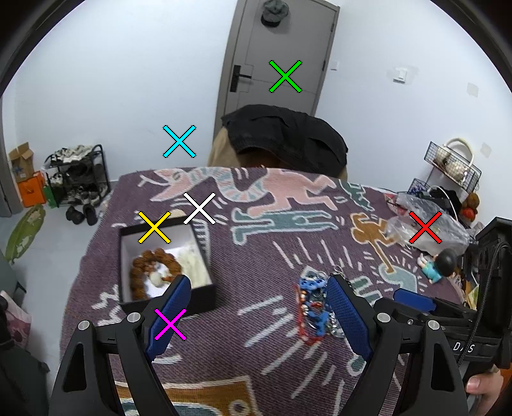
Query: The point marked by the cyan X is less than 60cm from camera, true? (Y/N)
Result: N
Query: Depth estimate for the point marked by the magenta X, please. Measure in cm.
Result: Close to 7.9cm.
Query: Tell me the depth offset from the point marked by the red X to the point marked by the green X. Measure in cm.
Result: 95.3cm.
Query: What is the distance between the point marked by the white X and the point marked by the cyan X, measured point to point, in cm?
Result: approx 139.9cm
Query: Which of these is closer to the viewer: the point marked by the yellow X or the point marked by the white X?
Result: That's the point marked by the yellow X.
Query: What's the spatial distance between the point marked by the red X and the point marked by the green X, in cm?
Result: I'd say 156.9cm.
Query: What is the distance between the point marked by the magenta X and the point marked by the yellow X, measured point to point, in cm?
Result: The distance is about 19.3cm.
